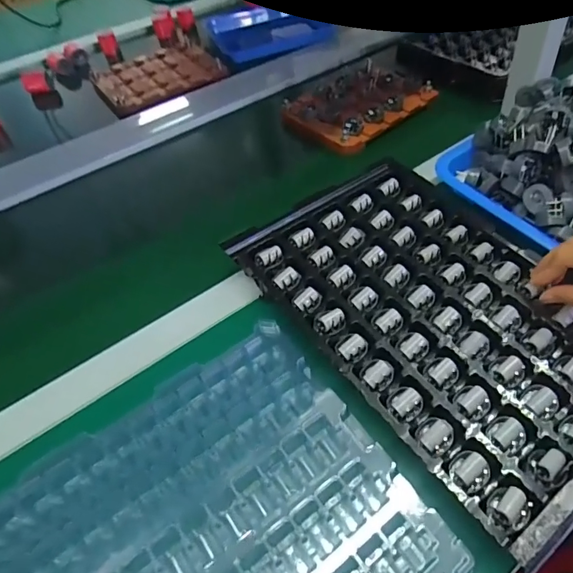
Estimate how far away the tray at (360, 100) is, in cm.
64.0
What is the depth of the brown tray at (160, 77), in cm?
74.6
